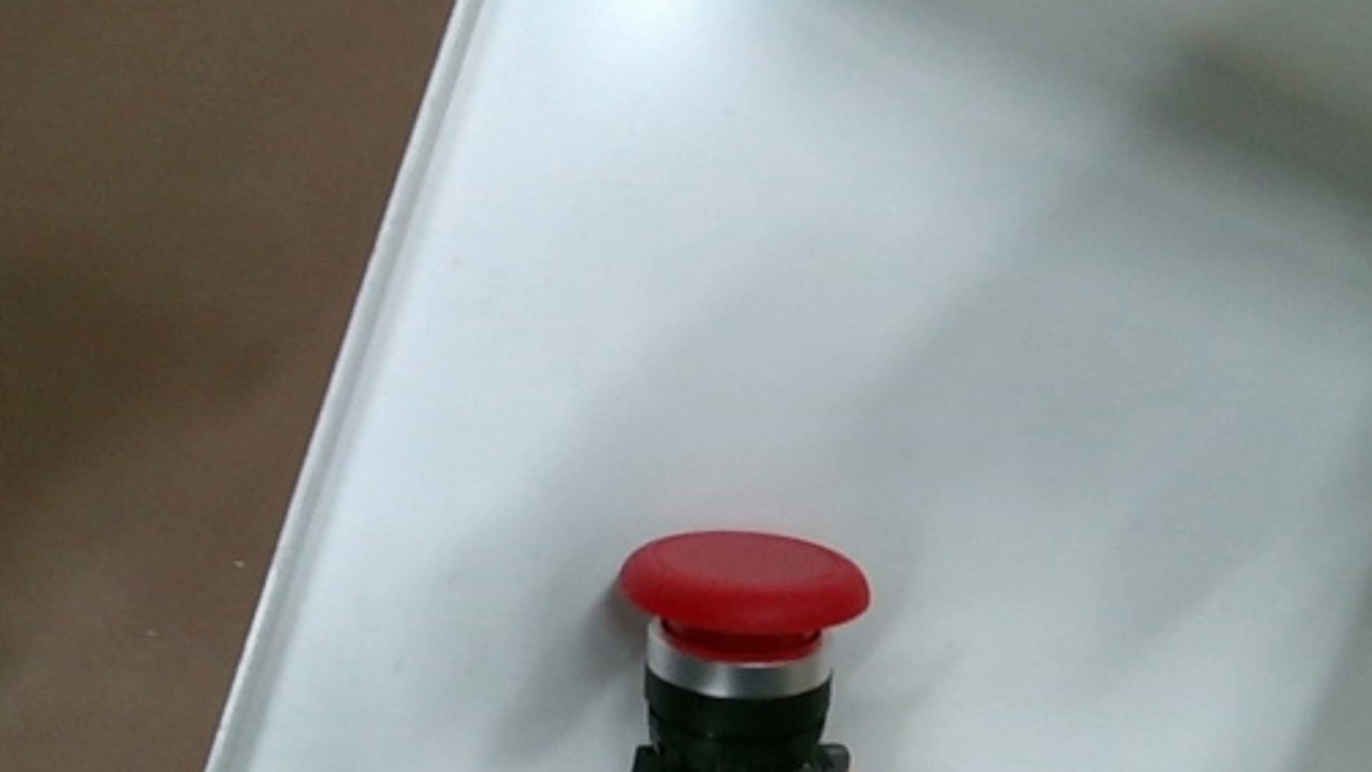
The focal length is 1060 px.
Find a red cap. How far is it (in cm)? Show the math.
Location: (746, 598)
Edge pixels: (628, 596), (869, 596)
Apparent span = 869 - 628 = 241 px
Actual span ≈ 3.5 cm
Depth = focal length × actual span / apparent span = 1060 × 3.5 / 241 = 15.4 cm
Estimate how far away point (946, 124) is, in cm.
17.5
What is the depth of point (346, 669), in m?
0.179
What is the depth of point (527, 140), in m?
0.169
